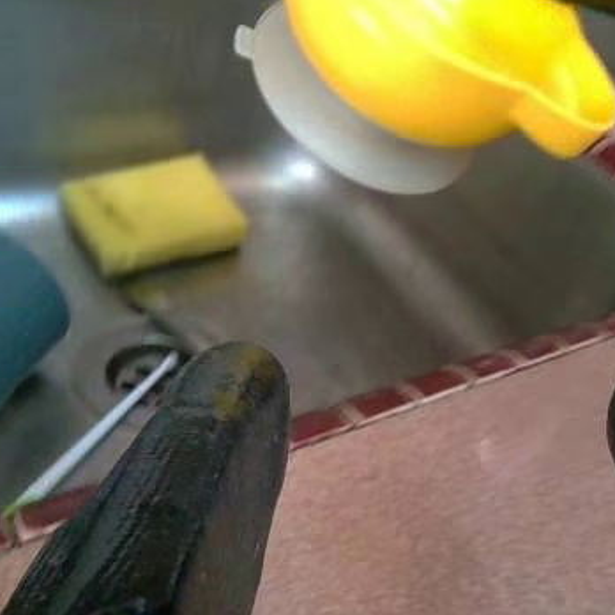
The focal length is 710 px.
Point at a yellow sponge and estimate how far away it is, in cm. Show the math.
Position in the image: (158, 212)
Endpoints: (79, 231), (228, 197)
Size in the image = √((228 − 79)² + (231 − 197)²) = 153 px
True size ≈ 9.3 cm
Distance = focal length × true size ÷ size in the image = 710 × 9.3 ÷ 153 = 43.2 cm
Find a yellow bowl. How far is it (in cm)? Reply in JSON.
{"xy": [463, 22], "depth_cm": 25.4}
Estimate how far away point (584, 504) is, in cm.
17.7
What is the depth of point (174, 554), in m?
0.060
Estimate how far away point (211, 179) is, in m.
0.463
